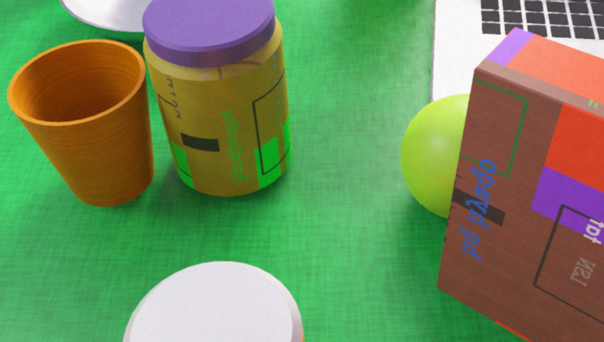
Q: Which is the more distant of pixel (391, 145) and the cup at (102, 142)?
A: pixel (391, 145)
Q: Not the pixel distance, the real one: how far is pixel (391, 145) from pixel (477, 212), in inches? Leave out the unit.
A: 6
Q: how far the jar at (220, 91) from pixel (10, 309)
In inches, please. Leave out the unit.
A: 7
